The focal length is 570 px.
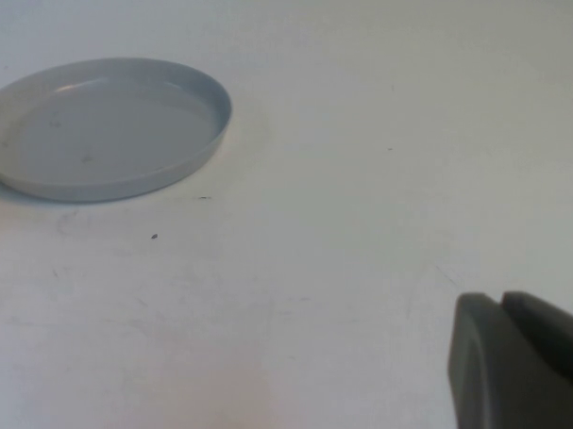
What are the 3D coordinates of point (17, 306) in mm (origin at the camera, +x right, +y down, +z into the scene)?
(-146, 50, 311)

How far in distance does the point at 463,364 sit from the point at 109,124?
38.7 centimetres

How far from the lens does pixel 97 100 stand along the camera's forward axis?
1.551ft

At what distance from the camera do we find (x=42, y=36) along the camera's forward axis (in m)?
0.593

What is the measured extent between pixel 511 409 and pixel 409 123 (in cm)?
40.3

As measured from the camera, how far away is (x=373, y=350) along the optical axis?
0.943 feet

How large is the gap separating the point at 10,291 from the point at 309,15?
446 millimetres

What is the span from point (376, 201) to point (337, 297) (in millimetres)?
91

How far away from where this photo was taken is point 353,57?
1.813 feet

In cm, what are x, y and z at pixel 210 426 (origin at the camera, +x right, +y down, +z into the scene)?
(-3.4, 9.5, 25.6)

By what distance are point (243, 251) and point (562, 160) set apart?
24.3 cm

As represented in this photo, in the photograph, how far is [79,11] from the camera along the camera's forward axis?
2.110 feet

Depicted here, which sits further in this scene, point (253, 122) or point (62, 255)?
point (253, 122)

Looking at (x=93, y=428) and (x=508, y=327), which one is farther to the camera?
(x=93, y=428)

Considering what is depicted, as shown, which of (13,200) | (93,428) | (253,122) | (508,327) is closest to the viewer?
(508,327)

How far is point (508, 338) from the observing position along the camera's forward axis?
9.4 cm

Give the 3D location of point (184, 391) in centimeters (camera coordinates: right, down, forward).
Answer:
(-4.8, 8.4, 27.0)

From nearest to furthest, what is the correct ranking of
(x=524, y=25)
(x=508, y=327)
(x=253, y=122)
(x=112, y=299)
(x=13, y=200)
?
1. (x=508, y=327)
2. (x=112, y=299)
3. (x=13, y=200)
4. (x=253, y=122)
5. (x=524, y=25)

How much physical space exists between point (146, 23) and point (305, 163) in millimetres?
308

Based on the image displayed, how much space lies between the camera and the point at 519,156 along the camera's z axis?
42.0 centimetres

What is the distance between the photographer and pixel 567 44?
572mm

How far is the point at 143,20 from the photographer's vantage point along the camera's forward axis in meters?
0.625
